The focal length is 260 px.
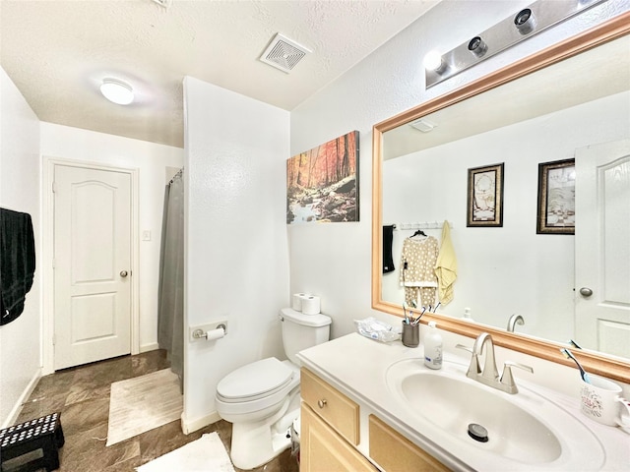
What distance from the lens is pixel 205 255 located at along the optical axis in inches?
67.7

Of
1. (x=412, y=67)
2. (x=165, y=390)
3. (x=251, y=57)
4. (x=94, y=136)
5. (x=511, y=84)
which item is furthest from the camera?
(x=94, y=136)

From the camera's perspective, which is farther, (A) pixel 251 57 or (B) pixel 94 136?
(B) pixel 94 136

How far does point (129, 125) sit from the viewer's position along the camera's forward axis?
243 cm

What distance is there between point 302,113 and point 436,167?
3.99ft

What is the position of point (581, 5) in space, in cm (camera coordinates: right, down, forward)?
(82, -71, 79)

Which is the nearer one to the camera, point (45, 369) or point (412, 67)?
point (412, 67)

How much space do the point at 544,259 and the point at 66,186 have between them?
360cm

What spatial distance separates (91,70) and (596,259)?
2.67 m

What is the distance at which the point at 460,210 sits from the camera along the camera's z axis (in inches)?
43.8

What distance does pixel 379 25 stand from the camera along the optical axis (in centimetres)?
126

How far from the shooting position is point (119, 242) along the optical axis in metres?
2.71

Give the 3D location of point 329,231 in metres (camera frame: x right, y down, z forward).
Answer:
(0.10, -0.03, 1.74)

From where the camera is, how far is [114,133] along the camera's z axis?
262 centimetres

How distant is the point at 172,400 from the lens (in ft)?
6.56

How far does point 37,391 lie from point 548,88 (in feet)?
12.4

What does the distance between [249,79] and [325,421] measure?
6.42 ft

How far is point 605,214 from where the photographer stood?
2.50 ft

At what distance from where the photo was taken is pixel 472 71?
1048mm

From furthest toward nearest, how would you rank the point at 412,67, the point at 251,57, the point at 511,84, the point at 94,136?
1. the point at 94,136
2. the point at 251,57
3. the point at 412,67
4. the point at 511,84

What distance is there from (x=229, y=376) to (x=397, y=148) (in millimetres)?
1626

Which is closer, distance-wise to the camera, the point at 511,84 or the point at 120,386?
the point at 511,84

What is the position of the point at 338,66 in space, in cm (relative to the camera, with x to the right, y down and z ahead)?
(14, -104, 157)
